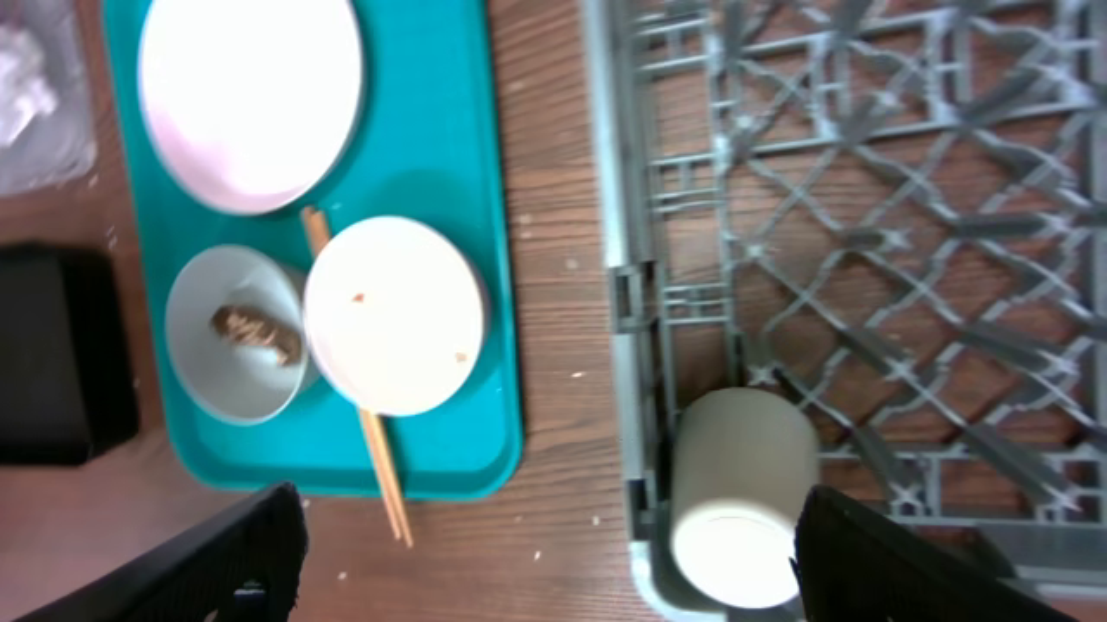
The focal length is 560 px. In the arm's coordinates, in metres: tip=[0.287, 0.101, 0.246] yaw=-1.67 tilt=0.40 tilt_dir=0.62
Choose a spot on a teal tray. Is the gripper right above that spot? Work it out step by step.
Teal tray: pixel (417, 171)
Spot straight below the gripper: (654, 335)
Offset right in the image ≈ -0.165 m
Offset up in the image ≈ 0.088 m
Image right, in the arm's axes = (cos(yaw), sin(yaw)) = (cos(-1.67), sin(-1.67)) = (-0.099, -0.995)
Image up, in the arm's axes = (-sin(yaw), cos(yaw)) = (0.995, -0.099)
Move = offset right · image right + offset up · image up = -0.165 · (-0.099, -0.995) + 0.088 · (0.995, -0.099) = (0.104, 0.155) m
Goal = tip + move = (0.287, 0.101) + (0.104, 0.155) = (0.391, 0.256) m
Distance to move = √(0.104² + 0.155²) = 0.187 m
Lined up (within 0.02 m)? 0.187 ≥ 0.02, so no
